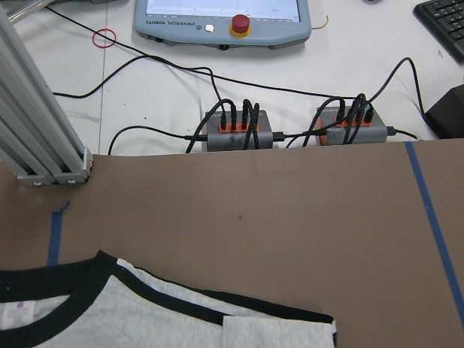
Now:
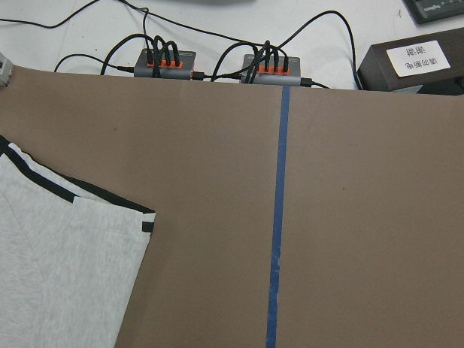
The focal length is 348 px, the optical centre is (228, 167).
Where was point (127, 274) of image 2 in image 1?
out of view
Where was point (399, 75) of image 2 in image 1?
out of view
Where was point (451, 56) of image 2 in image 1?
out of view
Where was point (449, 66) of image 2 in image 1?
out of view
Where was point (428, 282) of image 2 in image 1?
out of view
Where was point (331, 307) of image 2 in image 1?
out of view
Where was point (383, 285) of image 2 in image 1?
out of view
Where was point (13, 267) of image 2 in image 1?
out of view
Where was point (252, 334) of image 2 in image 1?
out of view
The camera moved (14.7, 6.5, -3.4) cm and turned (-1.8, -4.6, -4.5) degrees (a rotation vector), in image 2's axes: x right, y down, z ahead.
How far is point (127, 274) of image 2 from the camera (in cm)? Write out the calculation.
Match in image 1: out of view, so can't triangulate
Depth by eye ≈ 37.2 cm
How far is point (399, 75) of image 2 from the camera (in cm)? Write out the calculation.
Match in image 1: out of view, so can't triangulate
Depth by eye ≈ 49.8 cm
